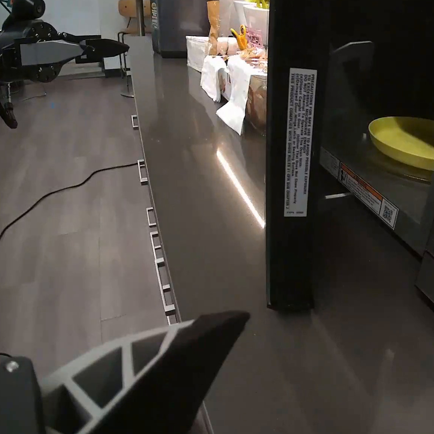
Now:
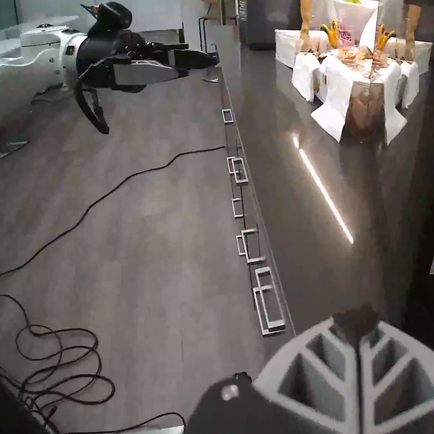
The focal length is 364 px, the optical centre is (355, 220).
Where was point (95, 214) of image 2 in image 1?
[11, 235]
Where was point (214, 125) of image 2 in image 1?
[132, 140]
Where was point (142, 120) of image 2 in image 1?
[59, 137]
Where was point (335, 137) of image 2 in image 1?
[237, 131]
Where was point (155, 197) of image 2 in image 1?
[71, 215]
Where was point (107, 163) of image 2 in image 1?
[22, 183]
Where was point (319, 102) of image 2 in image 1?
[224, 100]
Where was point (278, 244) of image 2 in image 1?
[168, 223]
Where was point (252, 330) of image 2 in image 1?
hidden
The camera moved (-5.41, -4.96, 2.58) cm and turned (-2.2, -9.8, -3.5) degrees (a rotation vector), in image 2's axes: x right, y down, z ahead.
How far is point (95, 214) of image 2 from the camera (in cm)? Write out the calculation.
Match in image 1: (11, 235)
Lens distortion: too large to triangulate
Depth ≈ 180.8 cm
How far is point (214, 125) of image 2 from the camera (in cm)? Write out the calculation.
Match in image 1: (132, 140)
Lens distortion: too large to triangulate
Depth ≈ 284.3 cm
